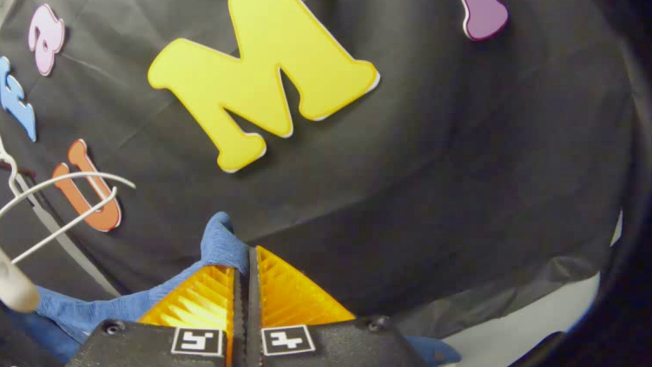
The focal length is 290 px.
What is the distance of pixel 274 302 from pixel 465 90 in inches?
18.96

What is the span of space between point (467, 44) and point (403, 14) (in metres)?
0.132

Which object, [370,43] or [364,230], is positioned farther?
[364,230]

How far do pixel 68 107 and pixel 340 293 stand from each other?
2.919 ft

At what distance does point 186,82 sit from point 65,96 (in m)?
0.386

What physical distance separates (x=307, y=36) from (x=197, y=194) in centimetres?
41.4

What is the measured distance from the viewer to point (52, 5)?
0.955 ft

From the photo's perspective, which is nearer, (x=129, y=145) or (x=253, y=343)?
(x=253, y=343)

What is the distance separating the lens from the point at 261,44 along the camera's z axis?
39.1 centimetres

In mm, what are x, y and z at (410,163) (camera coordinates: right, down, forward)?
(157, -36, 496)

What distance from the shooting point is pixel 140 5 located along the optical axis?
344mm

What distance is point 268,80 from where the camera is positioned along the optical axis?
0.422 m

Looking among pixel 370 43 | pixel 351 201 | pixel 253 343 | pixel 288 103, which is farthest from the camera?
pixel 351 201

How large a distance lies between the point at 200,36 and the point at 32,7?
643mm

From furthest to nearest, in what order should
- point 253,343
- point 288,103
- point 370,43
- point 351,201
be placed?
1. point 351,201
2. point 288,103
3. point 370,43
4. point 253,343

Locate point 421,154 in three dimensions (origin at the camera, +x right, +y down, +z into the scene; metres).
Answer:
(0.178, -0.052, 0.487)

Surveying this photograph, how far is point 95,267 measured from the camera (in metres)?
0.656

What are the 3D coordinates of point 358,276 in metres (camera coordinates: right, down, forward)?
(0.093, 0.254, 0.643)

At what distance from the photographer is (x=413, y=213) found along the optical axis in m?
0.556

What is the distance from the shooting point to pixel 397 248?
1.978ft

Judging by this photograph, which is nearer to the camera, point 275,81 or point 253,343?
point 253,343

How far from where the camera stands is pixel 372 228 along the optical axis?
569mm

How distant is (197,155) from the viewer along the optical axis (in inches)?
19.58
